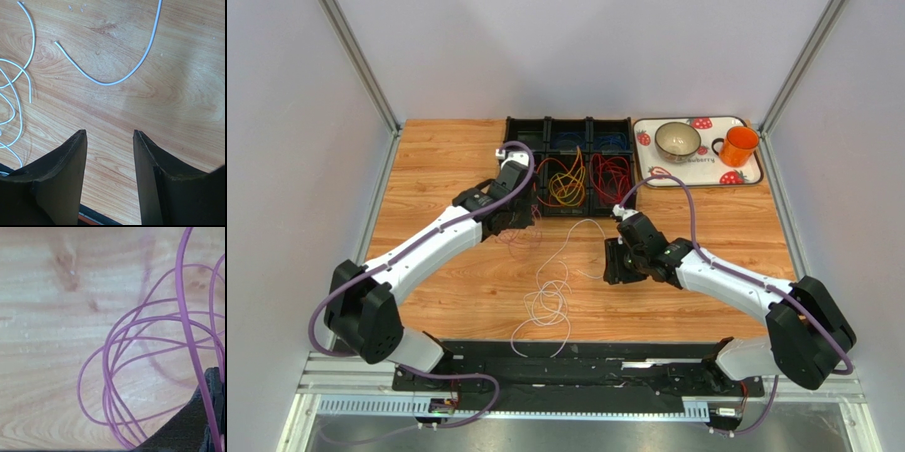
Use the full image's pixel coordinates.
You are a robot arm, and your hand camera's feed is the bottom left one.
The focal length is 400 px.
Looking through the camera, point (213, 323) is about 0.272 m away.
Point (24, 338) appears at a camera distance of 0.305 m.
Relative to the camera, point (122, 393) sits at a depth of 0.297 m.
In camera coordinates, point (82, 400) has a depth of 0.304 m.
